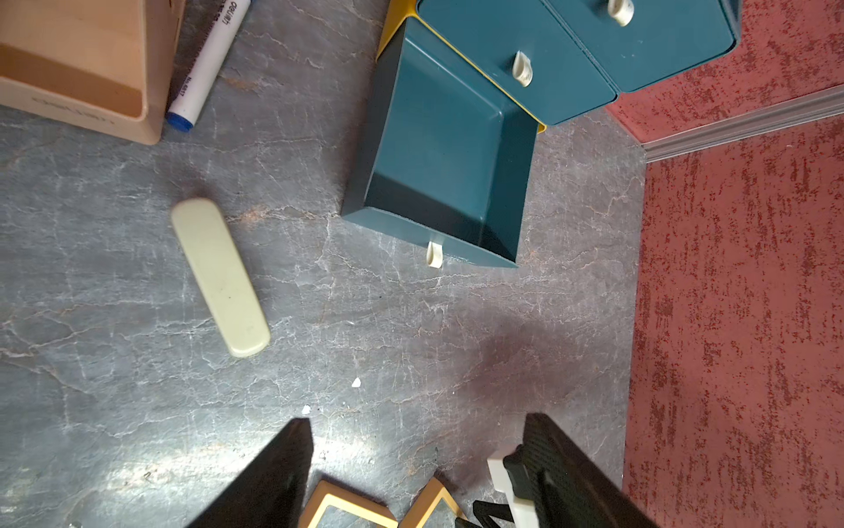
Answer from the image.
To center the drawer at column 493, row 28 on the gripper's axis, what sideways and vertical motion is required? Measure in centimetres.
right: 6.0 cm, up: 13.7 cm

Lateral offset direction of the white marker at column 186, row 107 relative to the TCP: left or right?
left

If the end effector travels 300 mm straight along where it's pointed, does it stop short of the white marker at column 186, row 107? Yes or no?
no

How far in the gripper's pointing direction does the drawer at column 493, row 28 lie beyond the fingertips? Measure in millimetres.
226 mm

